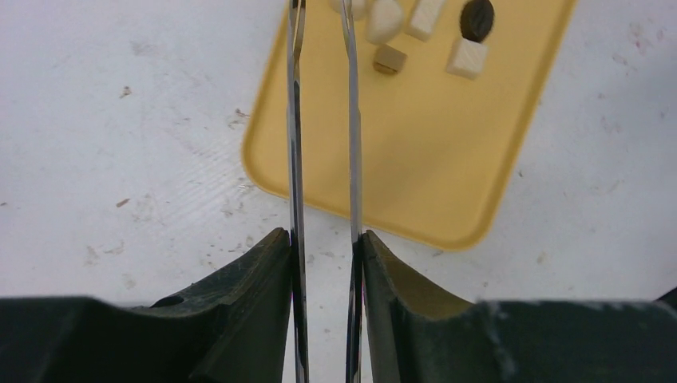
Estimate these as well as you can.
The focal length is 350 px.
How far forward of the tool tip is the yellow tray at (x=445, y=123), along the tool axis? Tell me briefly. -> Roughly 15.5 centimeters.
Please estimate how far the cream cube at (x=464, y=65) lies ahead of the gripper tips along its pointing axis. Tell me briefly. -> Around 17.7 centimeters forward.
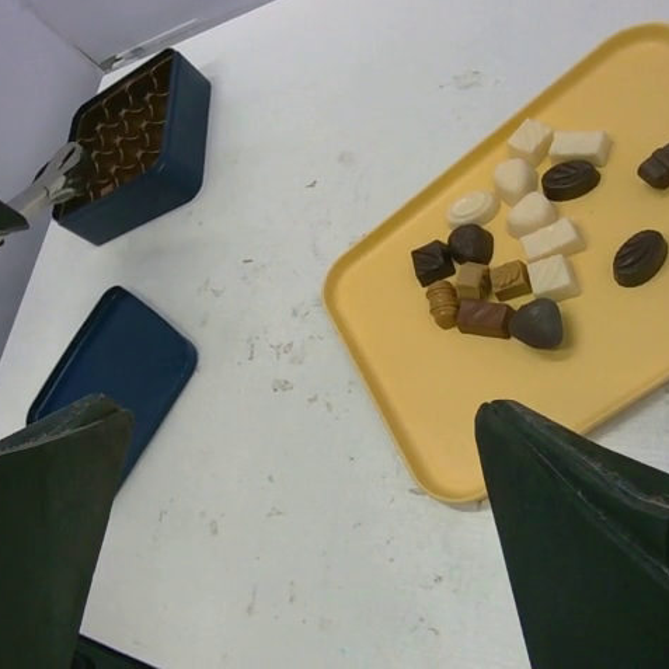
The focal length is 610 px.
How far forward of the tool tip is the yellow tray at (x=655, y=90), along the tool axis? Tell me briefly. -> Roughly 29.8 centimeters.
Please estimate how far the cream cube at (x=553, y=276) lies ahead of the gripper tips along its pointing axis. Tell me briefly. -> Around 18.6 centimeters forward.
